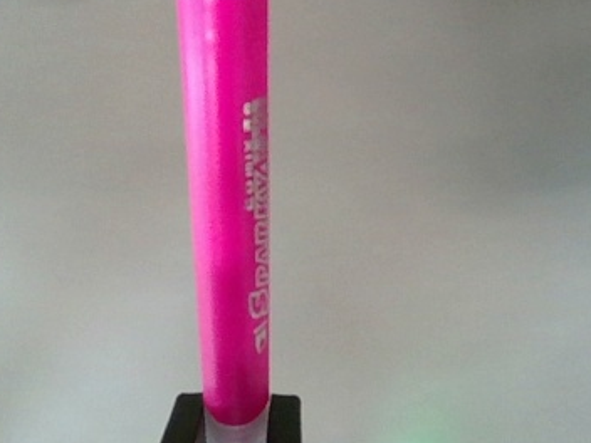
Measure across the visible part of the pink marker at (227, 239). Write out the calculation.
Actual span: about 1.4 cm
Endpoints: (193, 240), (267, 239)
Span in pixels = sqrt((267 - 193)^2 + (240 - 239)^2) = 74 px
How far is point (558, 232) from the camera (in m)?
0.267
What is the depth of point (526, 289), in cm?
29.6
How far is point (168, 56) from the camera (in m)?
0.281
